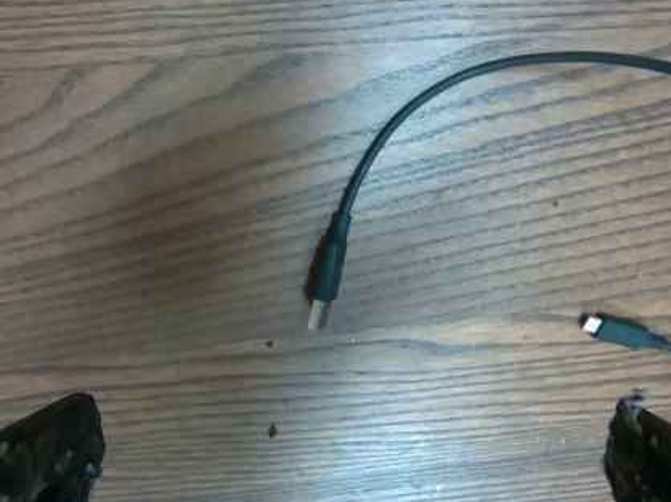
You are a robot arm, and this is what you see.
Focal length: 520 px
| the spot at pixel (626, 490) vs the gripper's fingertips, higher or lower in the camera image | Lower. |
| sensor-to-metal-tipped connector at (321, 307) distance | 22.9 centimetres. |
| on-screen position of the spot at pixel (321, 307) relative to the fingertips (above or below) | Above. |
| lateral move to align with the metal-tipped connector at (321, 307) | Left 1.7 centimetres. |
